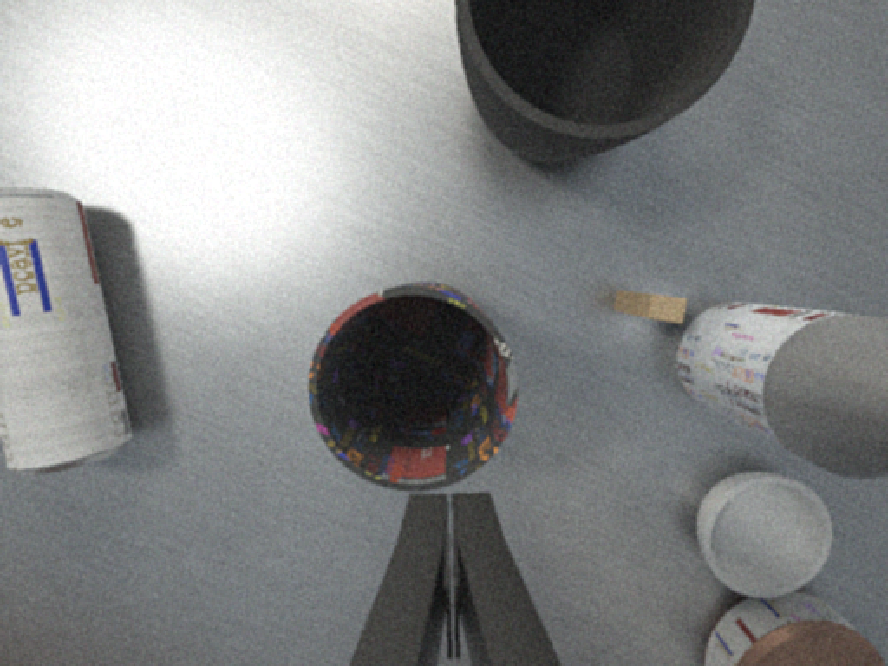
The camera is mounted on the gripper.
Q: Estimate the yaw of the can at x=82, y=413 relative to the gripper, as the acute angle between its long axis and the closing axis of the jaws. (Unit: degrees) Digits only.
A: 84
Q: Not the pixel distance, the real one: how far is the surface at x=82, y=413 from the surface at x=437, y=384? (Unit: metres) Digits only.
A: 0.18
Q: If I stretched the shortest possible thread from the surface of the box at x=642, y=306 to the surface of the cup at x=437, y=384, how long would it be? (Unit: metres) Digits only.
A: 0.07
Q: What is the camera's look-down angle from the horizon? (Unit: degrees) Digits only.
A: 83
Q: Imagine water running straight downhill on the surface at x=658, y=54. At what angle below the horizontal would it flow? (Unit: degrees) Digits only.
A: 82
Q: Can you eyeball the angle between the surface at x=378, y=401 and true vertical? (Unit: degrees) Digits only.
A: 1
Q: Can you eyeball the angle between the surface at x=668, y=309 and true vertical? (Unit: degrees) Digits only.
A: 90
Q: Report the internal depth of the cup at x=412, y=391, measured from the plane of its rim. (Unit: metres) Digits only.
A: 0.10
